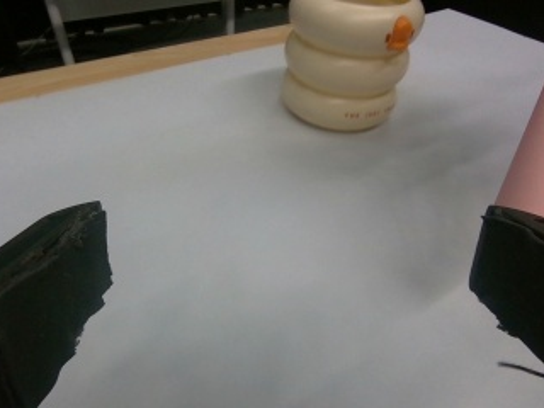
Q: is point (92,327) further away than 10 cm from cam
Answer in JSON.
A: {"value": true}
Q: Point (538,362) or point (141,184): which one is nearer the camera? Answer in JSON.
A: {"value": "point (538,362)"}
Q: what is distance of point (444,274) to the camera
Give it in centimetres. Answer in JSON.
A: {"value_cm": 22.2}
